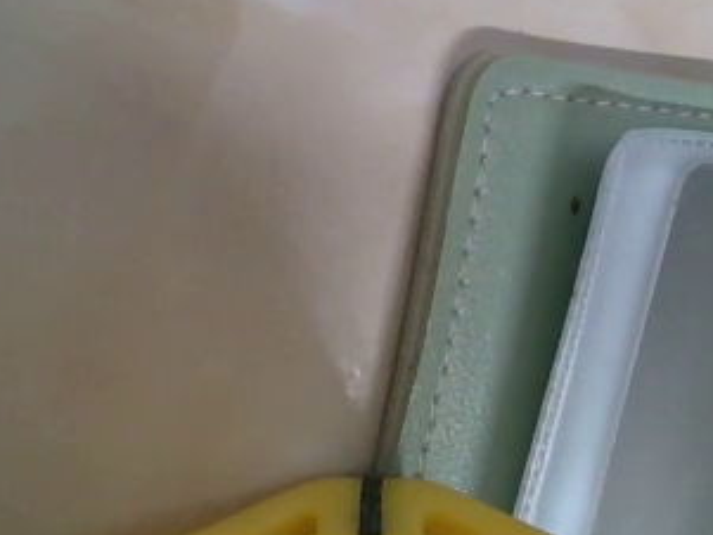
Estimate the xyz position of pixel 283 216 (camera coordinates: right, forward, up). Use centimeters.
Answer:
(-0.6, 8.0, 0.4)

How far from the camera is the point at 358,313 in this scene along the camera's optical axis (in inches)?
3.45

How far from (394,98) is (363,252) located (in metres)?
0.01

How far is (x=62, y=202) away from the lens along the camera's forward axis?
6.9cm

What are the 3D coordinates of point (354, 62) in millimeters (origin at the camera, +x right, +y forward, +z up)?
(0, 78, 17)

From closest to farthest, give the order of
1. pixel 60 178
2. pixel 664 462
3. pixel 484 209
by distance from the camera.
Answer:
pixel 60 178
pixel 484 209
pixel 664 462

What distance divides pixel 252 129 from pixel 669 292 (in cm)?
5.1

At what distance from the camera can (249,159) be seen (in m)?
0.08

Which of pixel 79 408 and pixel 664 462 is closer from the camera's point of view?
pixel 79 408

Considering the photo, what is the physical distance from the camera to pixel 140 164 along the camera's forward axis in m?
0.07

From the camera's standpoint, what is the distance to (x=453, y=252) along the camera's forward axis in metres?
0.09

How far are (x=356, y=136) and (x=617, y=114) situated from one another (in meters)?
0.03

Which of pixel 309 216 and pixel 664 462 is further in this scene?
pixel 664 462

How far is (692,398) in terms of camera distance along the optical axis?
4.30 inches

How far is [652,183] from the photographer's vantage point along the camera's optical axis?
0.311 feet

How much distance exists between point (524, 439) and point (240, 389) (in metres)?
0.03

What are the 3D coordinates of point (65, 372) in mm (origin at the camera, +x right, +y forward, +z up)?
(-23, 74, -8)

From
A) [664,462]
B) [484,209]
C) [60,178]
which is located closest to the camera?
[60,178]

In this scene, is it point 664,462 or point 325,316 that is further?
point 664,462

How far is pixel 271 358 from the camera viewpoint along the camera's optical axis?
0.277 feet

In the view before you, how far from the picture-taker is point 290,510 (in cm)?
8.4
